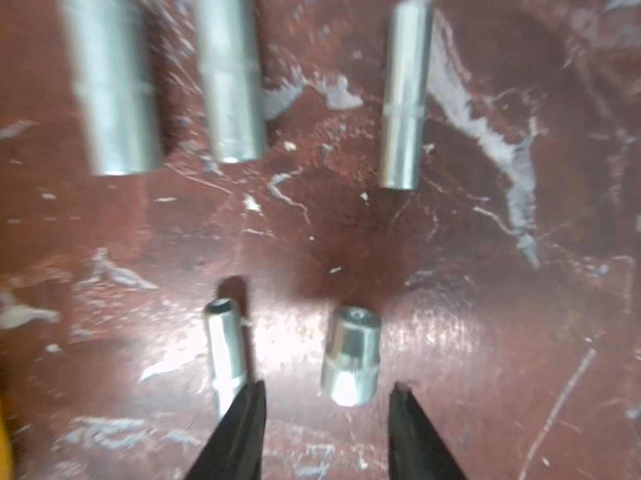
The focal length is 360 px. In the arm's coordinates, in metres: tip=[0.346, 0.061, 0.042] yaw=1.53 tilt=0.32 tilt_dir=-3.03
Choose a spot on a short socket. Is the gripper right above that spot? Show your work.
Short socket: at (349, 374)
Where the gripper would land: (328, 347)
Offset right in the picture: about 0.006 m
Offset up in the picture: about -0.008 m
Picture right, in the arm's axes = (cos(yaw), sin(yaw)) = (cos(1.53), sin(1.53)) = (0.041, 0.999)
Picture up, in the arm's axes = (-sin(yaw), cos(yaw)) = (-0.999, 0.041)
Move = offset right * picture right + offset up * picture up = 0.006 * (0.041, 0.999) + (-0.008) * (-0.999, 0.041) = (0.008, 0.006) m
New position = tip + move = (0.346, 0.061) + (0.008, 0.006) = (0.354, 0.067) m
Distance to move = sqrt(0.008^2 + 0.006^2) = 0.010 m
Lined up (within 0.02 m)? 0.010 < 0.02, so yes
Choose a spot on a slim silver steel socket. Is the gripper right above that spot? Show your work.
Slim silver steel socket: at (100, 15)
Where the gripper would land: (328, 347)
Offset right in the picture: about -0.061 m
Offset up in the picture: about 0.095 m
Picture right, in the arm's axes = (cos(yaw), sin(yaw)) = (cos(1.53), sin(1.53)) = (0.041, 0.999)
Picture up, in the arm's axes = (-sin(yaw), cos(yaw)) = (-0.999, 0.041)
Move = offset right * picture right + offset up * picture up = -0.061 * (0.041, 0.999) + 0.095 * (-0.999, 0.041) = (-0.097, -0.057) m
New position = tip + move = (0.346, 0.061) + (-0.097, -0.057) = (0.249, 0.004) m
Distance to move = sqrt((-0.097)^2 + (-0.057)^2) = 0.113 m
Lined up (within 0.02 m)? 0.113 >= 0.02, so no
